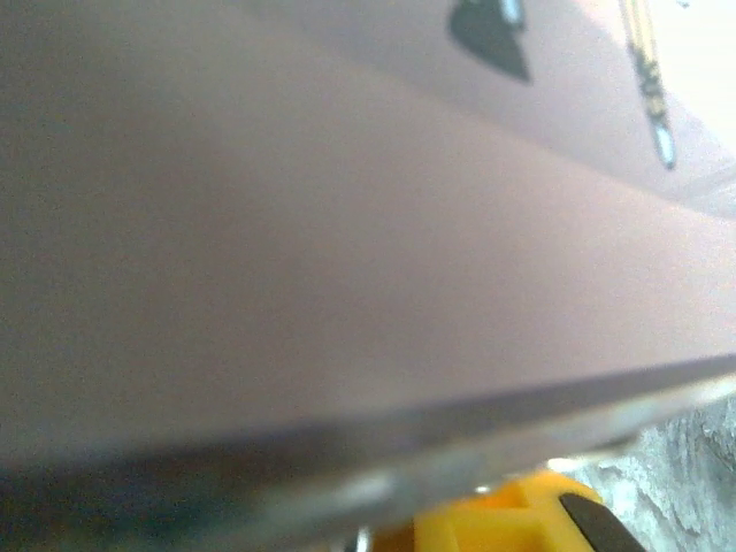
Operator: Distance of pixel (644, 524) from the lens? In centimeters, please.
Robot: 21.2 centimeters
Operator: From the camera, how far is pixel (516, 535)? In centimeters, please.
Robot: 5.7 centimeters
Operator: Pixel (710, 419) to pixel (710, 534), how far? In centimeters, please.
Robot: 6.9 centimeters
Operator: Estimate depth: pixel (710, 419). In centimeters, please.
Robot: 29.0 centimeters
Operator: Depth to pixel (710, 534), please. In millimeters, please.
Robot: 259 millimeters
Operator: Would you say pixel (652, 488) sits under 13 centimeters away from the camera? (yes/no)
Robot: No
